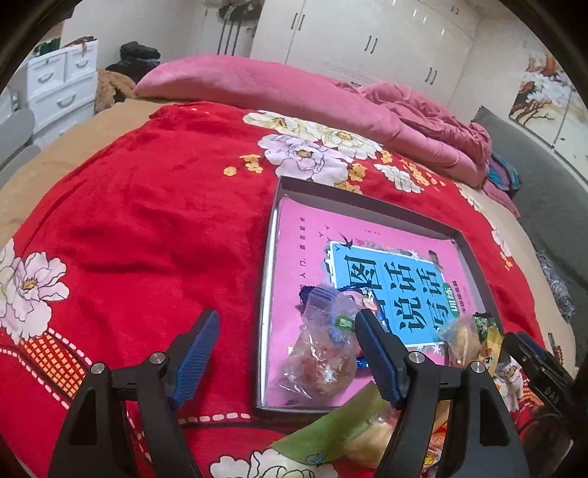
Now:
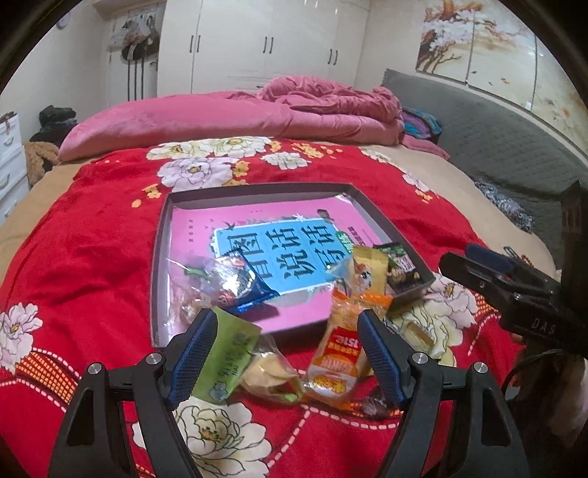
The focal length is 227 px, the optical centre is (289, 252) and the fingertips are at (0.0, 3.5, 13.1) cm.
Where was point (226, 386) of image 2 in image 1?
[328, 452]
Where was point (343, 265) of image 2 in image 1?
[451, 328]
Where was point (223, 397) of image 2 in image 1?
[318, 461]
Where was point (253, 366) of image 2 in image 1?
[366, 435]
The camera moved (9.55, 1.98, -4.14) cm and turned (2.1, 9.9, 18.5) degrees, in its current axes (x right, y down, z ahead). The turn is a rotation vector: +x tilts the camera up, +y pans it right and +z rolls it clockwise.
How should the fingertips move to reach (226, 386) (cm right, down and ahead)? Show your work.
Match in image 1: (328, 452)
Lens distortion: too large to triangulate
Depth by eye ≈ 14.1 cm
Right of the camera ≈ -4.6 cm
Down from the camera ≈ 9.8 cm
From the fingertips = (right, down, depth) − fingertips = (-4.6, 9.8, 14.1) − (0.0, 3.5, 13.1) = (-4.6, 6.3, 1.0) cm
Is that point where the fingertips would close? no
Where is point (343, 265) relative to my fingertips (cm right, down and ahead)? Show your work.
Match in image 1: (451, 328)
Lens distortion: too large to triangulate
Depth by eye ≈ 24.7 cm
Right of the camera ≈ 6.0 cm
Down from the camera ≈ 1.5 cm
From the fingertips = (right, down, depth) − fingertips = (6.0, 1.5, 24.7) − (0.0, 3.5, 13.1) = (6.0, -2.0, 11.6) cm
Is that point where the fingertips would close? no
